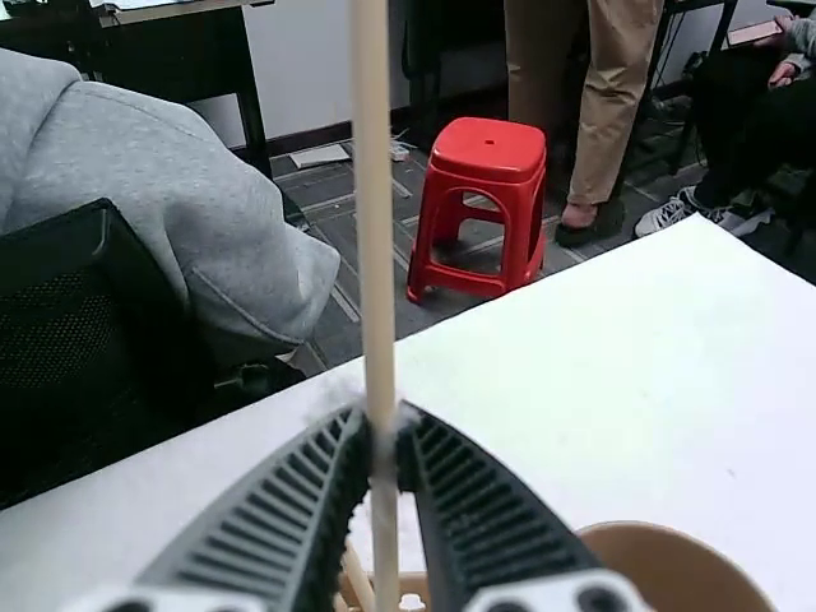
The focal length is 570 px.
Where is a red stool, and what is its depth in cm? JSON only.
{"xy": [491, 158], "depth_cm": 131.5}
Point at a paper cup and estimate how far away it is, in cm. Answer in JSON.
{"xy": [678, 574], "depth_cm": 17.9}
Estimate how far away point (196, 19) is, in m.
1.493
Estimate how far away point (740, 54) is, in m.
1.519
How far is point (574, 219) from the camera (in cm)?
170.9
